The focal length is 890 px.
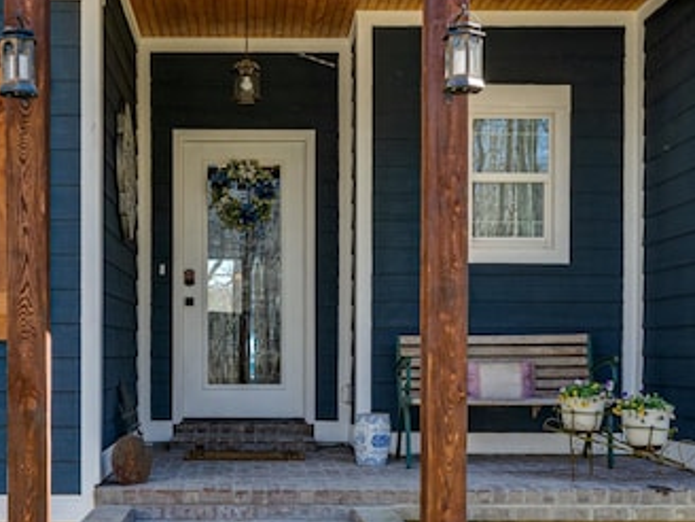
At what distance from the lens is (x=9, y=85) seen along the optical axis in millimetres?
2895

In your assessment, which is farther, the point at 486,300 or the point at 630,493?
the point at 486,300

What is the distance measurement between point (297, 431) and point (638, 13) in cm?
327

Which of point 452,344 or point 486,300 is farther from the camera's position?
point 486,300

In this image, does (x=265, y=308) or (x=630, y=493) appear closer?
(x=630, y=493)

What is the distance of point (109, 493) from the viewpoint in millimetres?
4043

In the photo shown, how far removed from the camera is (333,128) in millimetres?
6006

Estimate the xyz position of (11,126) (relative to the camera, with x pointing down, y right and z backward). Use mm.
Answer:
(-461, -1142, -2948)

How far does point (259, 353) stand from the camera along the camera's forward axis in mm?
5965

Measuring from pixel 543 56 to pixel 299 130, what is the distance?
62.0 inches

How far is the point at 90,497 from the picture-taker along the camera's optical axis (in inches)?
160

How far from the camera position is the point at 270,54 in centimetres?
598

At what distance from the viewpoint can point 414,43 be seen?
18.6 feet

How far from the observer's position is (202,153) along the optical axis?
19.6 ft

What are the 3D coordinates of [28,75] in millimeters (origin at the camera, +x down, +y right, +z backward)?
(-623, -1068, -2919)

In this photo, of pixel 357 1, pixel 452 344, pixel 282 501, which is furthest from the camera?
pixel 357 1

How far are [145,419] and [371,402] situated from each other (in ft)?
4.86

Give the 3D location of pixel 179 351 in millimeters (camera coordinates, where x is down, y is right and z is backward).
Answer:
(599, -1123, -5825)

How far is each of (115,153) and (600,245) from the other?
2973 millimetres

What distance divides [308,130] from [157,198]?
110 cm

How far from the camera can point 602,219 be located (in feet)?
18.6

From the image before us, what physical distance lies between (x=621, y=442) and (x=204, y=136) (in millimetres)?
3178

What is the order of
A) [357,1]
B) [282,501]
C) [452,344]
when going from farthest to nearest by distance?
1. [357,1]
2. [282,501]
3. [452,344]
